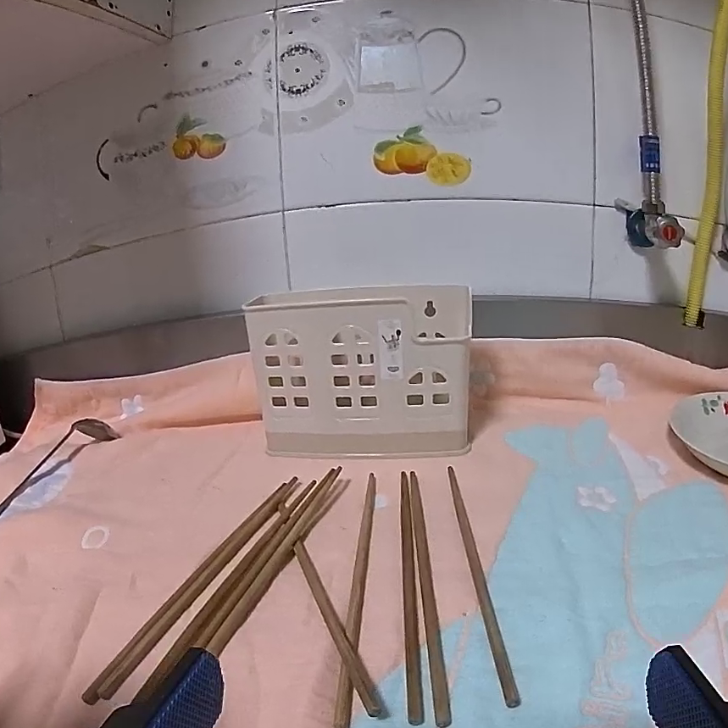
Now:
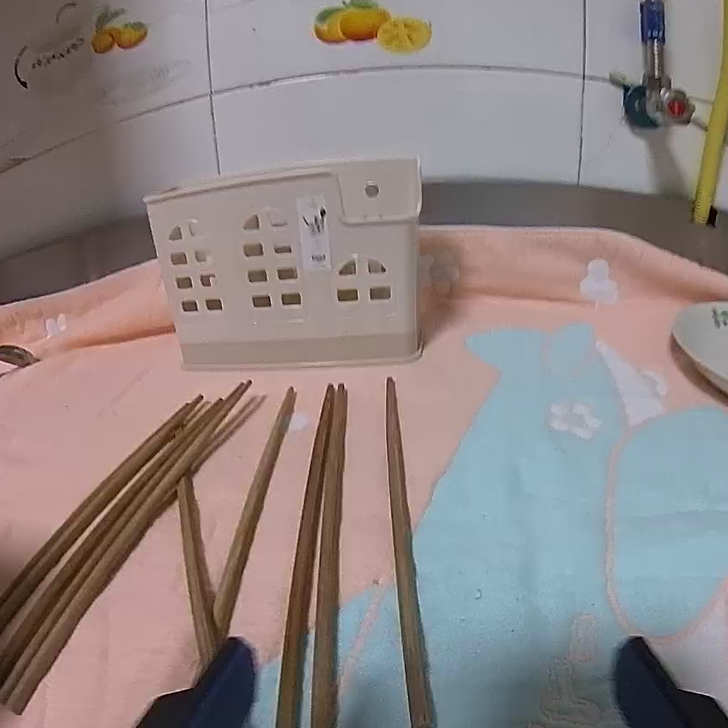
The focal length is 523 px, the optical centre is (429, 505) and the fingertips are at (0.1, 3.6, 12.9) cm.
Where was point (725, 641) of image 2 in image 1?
[715, 644]
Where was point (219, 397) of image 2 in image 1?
[313, 479]
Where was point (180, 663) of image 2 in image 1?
[325, 671]
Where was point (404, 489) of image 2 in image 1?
[475, 549]
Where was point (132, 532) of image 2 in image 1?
[262, 581]
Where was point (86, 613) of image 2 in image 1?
[230, 640]
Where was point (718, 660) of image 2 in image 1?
[711, 657]
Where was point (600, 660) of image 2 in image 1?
[628, 660]
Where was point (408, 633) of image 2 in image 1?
[495, 645]
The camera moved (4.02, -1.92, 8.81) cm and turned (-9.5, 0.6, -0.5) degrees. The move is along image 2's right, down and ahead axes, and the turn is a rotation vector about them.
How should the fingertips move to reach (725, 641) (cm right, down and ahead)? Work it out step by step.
Same point in image 1: (715, 644)
Lens distortion: too large to triangulate
Depth ~ 18.9 cm
Right of the camera ~ 12.4 cm
Down from the camera ~ 5.7 cm
From the fingertips = (right, down, depth) - fingertips = (12.4, 5.7, 18.9) - (0.1, 3.6, 12.9) = (12.3, 2.1, 6.0) cm
Between the fingers? no
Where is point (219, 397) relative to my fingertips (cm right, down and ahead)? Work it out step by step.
Same point in image 1: (313, 479)
Lens distortion: too large to triangulate
Depth ~ 31.9 cm
Right of the camera ~ -13.7 cm
Down from the camera ~ -7.2 cm
From the fingertips = (right, down, depth) - fingertips = (-13.7, -7.2, 31.9) - (0.1, 3.6, 12.9) = (-13.8, -10.8, 19.0) cm
Between the fingers? no
